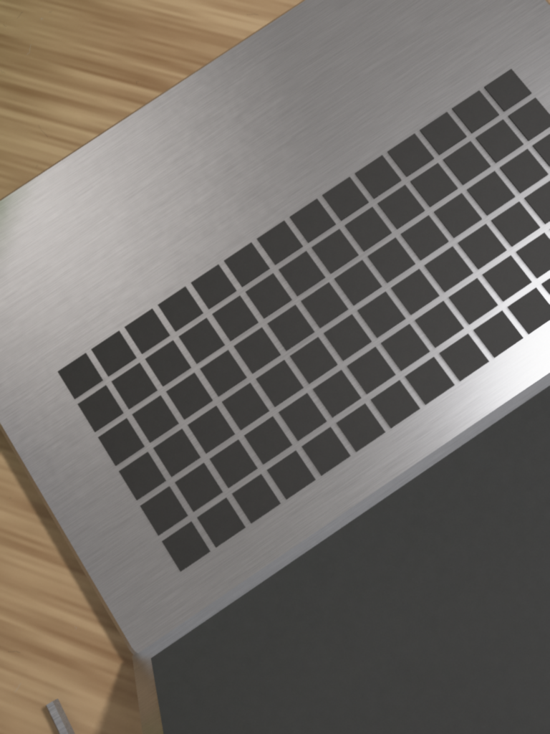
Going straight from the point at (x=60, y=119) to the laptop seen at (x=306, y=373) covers 7.5 inches.
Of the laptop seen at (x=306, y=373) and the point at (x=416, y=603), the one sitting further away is the laptop seen at (x=306, y=373).
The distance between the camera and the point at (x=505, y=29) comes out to 17.1 inches.
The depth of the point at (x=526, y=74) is 16.9 inches.
